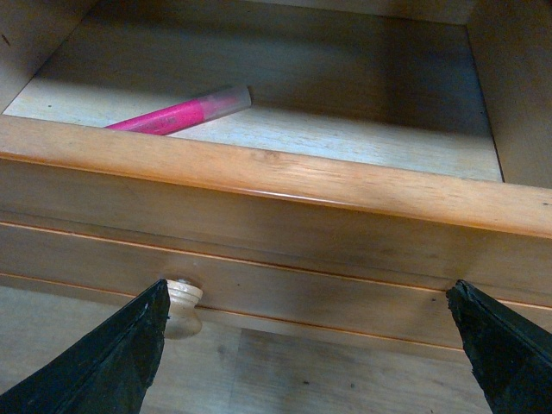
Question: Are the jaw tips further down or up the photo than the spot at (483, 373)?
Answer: up

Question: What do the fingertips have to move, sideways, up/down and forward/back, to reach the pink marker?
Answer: 76 mm left; 13 mm up; 133 mm forward

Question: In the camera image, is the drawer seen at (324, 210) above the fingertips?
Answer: yes

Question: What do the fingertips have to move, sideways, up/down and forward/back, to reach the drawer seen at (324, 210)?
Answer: 2 mm right; 33 mm up; 12 mm back

